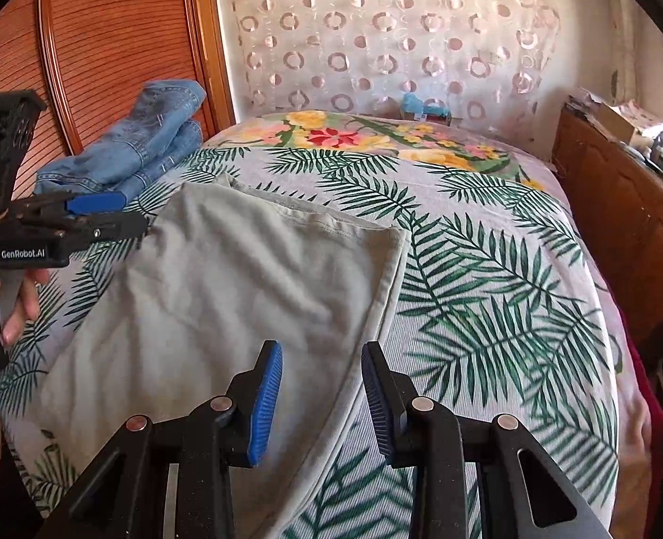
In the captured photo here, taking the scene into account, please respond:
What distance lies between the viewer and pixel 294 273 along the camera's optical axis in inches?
8.05

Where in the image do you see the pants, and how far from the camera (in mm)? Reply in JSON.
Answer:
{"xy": [230, 295], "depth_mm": 191}

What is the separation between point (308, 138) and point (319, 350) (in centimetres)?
104.7

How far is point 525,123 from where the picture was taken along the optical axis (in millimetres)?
1472

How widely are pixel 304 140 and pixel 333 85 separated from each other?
105.7cm

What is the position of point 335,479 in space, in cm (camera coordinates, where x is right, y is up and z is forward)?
(0.3, -9.8, 11.4)

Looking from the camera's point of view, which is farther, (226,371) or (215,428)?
(226,371)

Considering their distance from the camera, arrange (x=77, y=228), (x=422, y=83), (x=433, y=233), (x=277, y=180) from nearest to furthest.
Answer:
(x=77, y=228)
(x=433, y=233)
(x=277, y=180)
(x=422, y=83)

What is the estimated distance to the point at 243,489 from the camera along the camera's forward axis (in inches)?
4.21

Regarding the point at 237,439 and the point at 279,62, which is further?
the point at 279,62

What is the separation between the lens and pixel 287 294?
192 millimetres

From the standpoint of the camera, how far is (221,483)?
4.9 cm

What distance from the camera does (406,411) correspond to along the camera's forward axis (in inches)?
3.06

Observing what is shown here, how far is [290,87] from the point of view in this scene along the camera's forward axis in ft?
6.036

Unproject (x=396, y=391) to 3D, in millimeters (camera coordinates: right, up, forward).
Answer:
(21, -38, 87)

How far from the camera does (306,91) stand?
1.839 meters

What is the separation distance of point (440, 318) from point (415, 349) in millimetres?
32

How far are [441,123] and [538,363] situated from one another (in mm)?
1806
